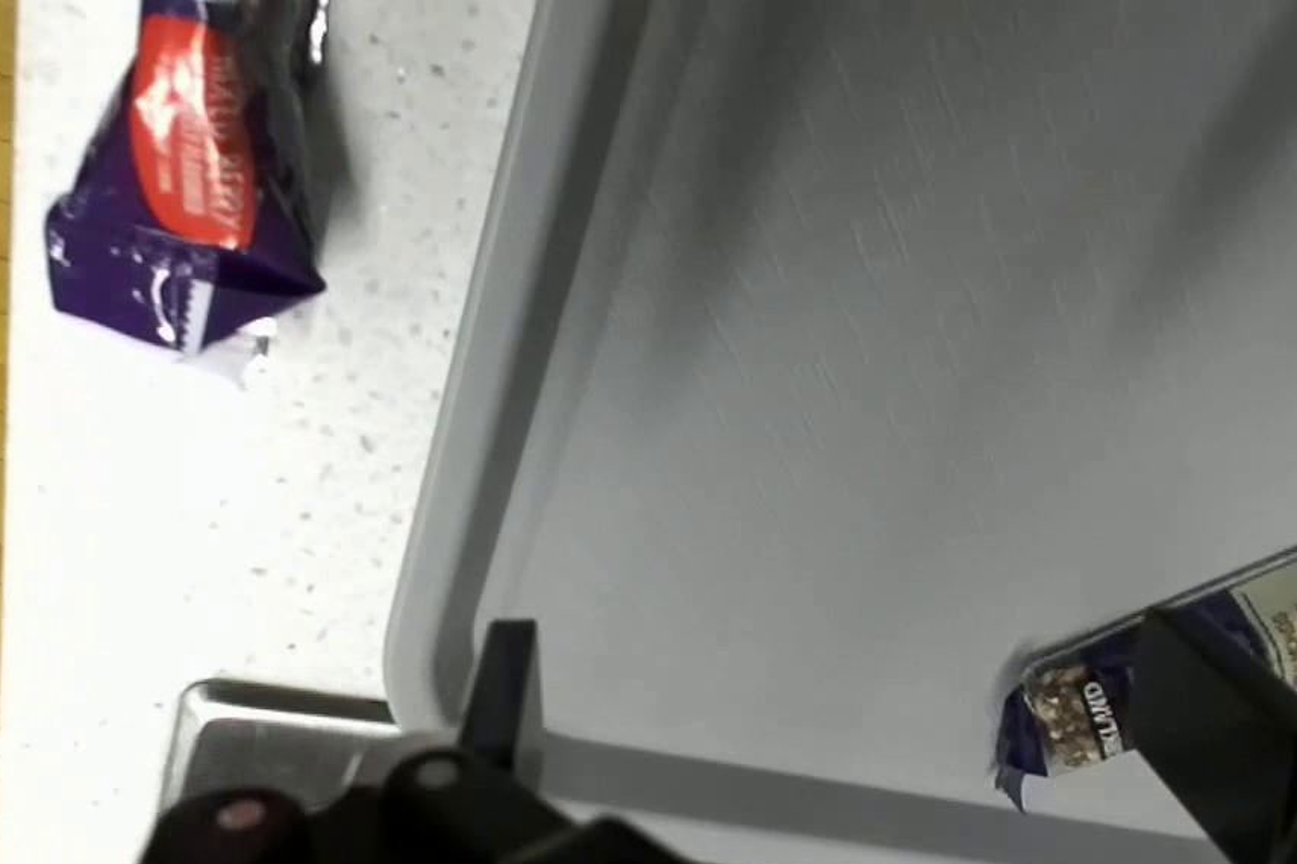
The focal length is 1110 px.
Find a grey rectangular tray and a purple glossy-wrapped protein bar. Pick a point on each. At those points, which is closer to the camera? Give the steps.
Grey rectangular tray: pixel (1006, 300), depth ~ 23.3 cm
Purple glossy-wrapped protein bar: pixel (178, 244), depth ~ 18.7 cm
Comparison: 18.7 < 23.3
Answer: purple glossy-wrapped protein bar
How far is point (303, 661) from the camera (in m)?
0.28
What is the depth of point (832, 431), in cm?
24.8
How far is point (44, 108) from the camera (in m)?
0.20
